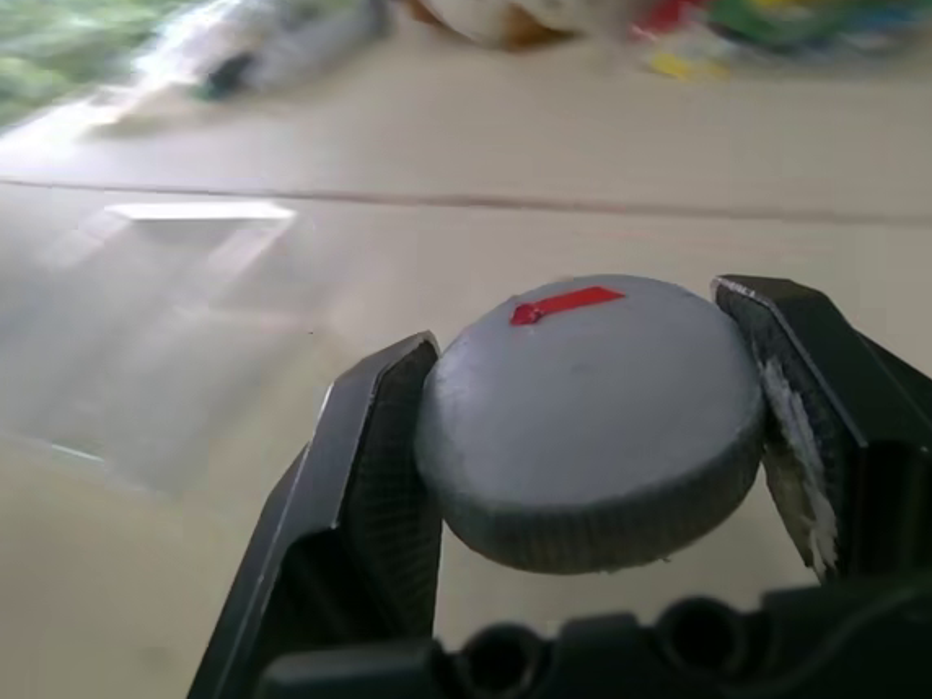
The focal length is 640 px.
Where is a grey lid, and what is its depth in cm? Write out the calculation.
Pixel: (589, 437)
Endpoints: (419, 424), (761, 424)
Span in pixels = 761 - 419 = 342 px
Physical span ≈ 4.2 cm
Distance from the camera = focal length * physical span / span in pixels = 640 * 4.2 / 342 = 7.9 cm
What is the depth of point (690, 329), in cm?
8.5
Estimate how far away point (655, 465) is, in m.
0.07
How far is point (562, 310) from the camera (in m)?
0.09
